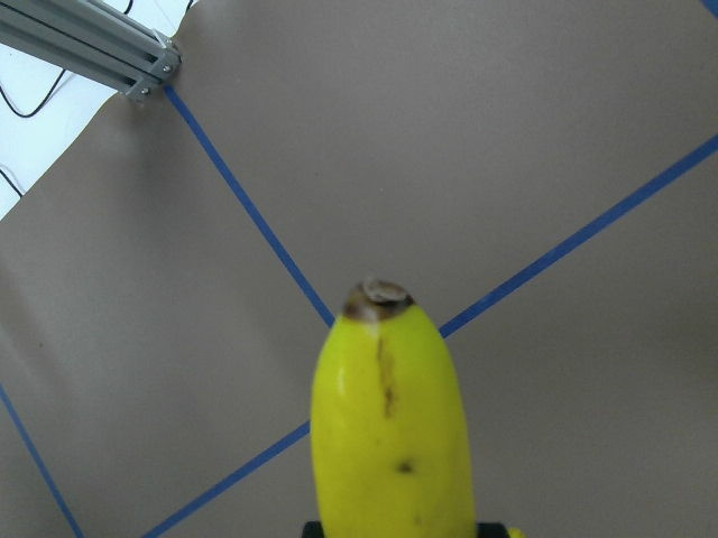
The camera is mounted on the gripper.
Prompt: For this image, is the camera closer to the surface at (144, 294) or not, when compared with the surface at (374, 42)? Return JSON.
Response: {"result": false}

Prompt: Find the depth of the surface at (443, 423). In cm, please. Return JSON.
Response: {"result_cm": 10.8}

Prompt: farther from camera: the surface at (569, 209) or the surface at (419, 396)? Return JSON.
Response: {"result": "surface at (569, 209)"}

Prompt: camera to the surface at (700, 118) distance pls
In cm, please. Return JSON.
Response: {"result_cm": 38.5}

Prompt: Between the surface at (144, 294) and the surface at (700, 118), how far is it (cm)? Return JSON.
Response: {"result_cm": 52.8}

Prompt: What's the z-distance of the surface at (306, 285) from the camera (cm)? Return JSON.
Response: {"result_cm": 48.8}

